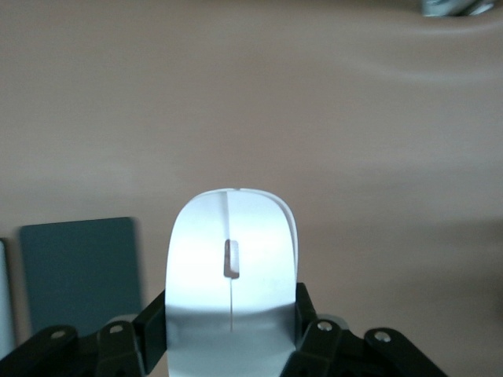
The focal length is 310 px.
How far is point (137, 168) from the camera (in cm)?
39.8
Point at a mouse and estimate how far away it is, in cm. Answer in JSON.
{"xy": [233, 251], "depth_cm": 12.9}
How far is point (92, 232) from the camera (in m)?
0.401
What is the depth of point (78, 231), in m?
0.401
